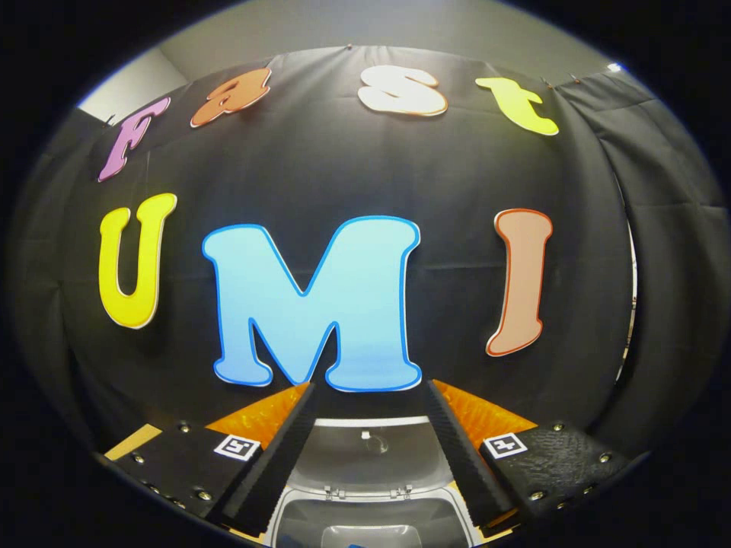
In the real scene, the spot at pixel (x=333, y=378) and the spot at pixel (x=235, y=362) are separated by 6 in, point to point.
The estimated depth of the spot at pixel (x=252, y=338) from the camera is 13 in.
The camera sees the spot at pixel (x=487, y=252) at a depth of 14 in.
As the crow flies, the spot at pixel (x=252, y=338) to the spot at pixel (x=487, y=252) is 15 in.
